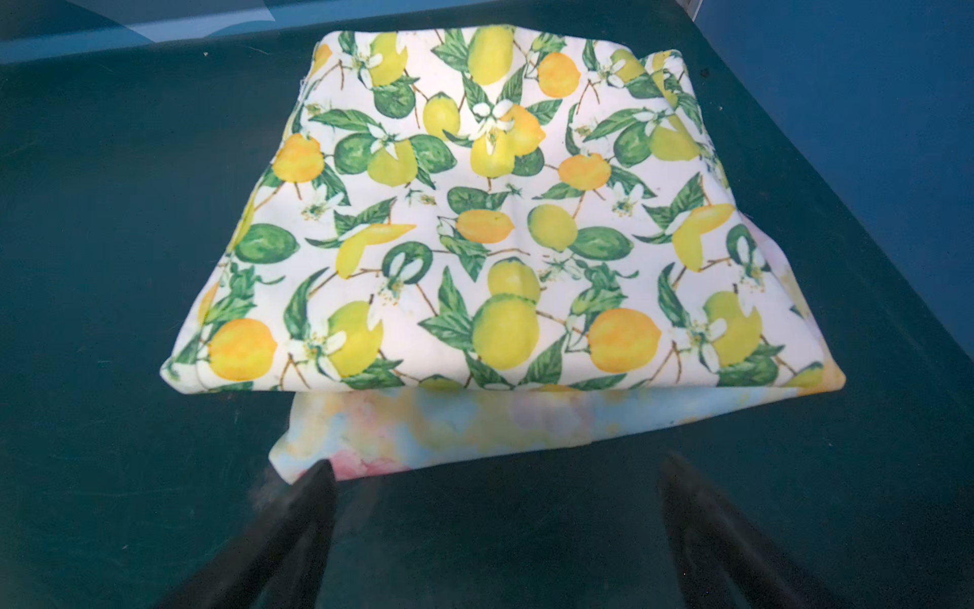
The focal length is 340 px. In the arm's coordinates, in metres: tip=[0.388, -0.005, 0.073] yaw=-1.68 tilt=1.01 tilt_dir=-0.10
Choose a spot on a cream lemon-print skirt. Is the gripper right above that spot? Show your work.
Cream lemon-print skirt: at (495, 221)
Where the gripper would land: (499, 499)
Error right in the picture ≈ -0.001 m
Error up in the picture ≈ 0.091 m
Picture right, in the arm's axes = (cos(yaw), sin(yaw)) = (cos(-1.68), sin(-1.68)) = (-0.109, -0.994)
Picture up, in the arm's axes = (-sin(yaw), cos(yaw)) = (0.994, -0.109)
Move = error right × picture right + error up × picture up = -0.001 × (-0.109, -0.994) + 0.091 × (0.994, -0.109) = (0.091, -0.009) m
New position = tip + move = (0.388, -0.005) + (0.091, -0.009) = (0.479, -0.014) m
Length of the move = √(0.091² + (-0.009)²) = 0.091 m
Lined up (within 0.02 m)? 0.091 ≥ 0.02, so no
